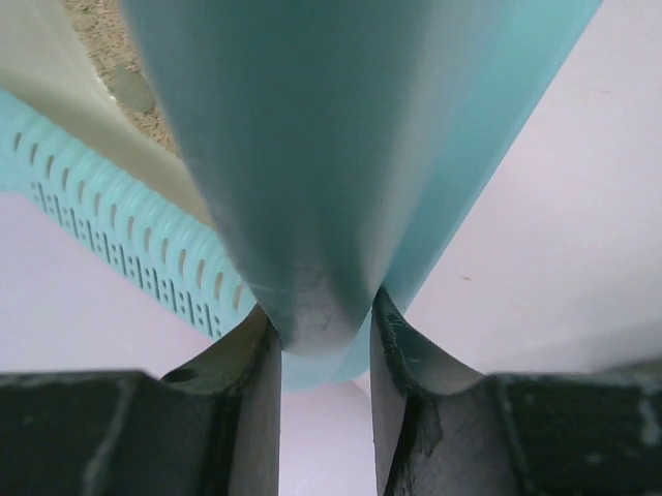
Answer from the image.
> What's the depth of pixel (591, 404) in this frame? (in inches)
1.3
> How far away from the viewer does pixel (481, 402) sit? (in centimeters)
4.3
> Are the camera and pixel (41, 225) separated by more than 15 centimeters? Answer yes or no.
yes
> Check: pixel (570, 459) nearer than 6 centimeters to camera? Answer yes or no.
yes
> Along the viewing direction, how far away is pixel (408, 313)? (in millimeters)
305
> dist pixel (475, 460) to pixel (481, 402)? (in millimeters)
8
